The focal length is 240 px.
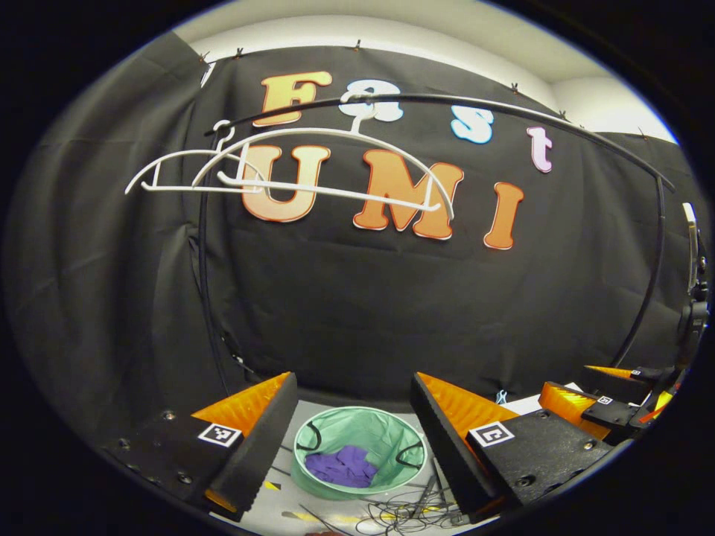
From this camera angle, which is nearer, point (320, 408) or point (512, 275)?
point (512, 275)

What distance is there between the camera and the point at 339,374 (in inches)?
37.24

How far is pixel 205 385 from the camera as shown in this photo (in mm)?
802

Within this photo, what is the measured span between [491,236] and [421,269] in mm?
288

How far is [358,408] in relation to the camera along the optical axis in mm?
575

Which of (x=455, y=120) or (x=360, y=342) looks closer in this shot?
(x=455, y=120)

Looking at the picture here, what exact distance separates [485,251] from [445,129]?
1.673 feet

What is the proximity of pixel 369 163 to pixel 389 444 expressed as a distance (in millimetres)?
1004

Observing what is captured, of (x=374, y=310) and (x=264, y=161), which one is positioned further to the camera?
(x=374, y=310)

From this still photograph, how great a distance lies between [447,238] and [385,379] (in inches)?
28.37

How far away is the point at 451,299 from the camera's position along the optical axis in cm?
80.0

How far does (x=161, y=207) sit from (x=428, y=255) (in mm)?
987

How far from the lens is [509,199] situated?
684 millimetres

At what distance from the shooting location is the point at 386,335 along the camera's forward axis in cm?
86.1

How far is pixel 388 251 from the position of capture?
76.8cm

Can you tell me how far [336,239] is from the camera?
2.513 ft

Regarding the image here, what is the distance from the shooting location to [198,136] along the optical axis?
0.616 m

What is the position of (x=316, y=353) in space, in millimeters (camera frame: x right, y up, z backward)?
(-173, -405, -918)

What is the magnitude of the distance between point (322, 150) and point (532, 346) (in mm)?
1308

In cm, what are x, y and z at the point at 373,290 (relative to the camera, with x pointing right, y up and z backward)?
(5.5, -8.9, -81.1)

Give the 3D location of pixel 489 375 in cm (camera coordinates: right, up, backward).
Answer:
(65.0, -59.7, -91.3)
